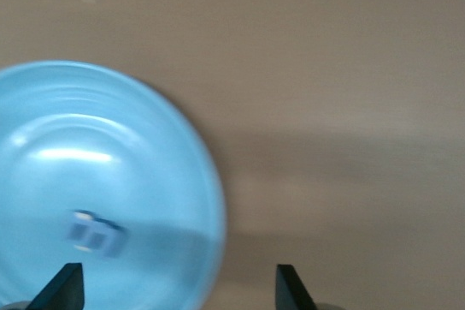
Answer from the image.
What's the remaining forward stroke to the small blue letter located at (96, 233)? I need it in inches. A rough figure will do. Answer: It's 2 in.
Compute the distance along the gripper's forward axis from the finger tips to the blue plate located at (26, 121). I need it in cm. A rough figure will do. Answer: Looks like 6 cm.
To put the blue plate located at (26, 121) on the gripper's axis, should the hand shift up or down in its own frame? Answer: Move the gripper up.
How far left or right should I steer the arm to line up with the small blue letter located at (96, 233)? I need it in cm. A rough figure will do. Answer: It comes to 6 cm left.
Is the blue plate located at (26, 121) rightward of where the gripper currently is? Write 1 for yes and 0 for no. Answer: 0
